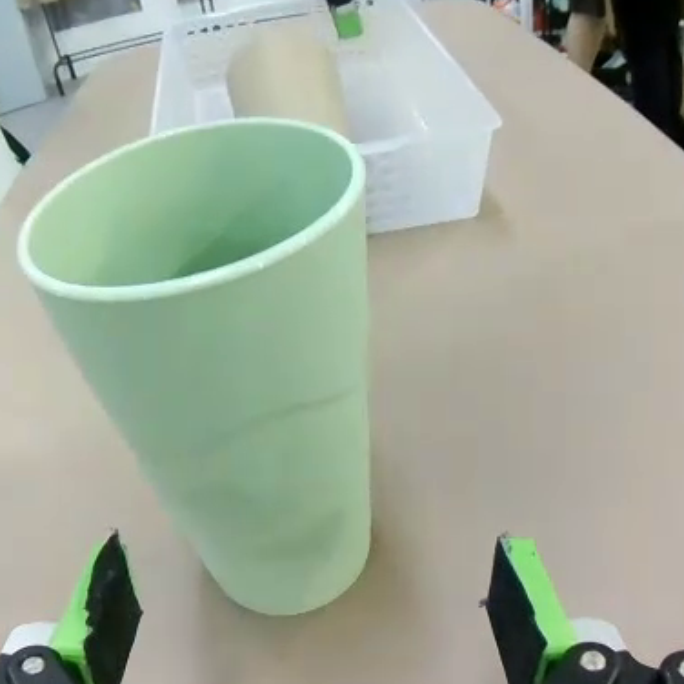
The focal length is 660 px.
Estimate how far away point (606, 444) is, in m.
0.27
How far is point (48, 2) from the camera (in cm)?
330.8
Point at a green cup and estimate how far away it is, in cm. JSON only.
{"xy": [222, 353], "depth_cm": 13.4}
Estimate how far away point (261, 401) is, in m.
0.15
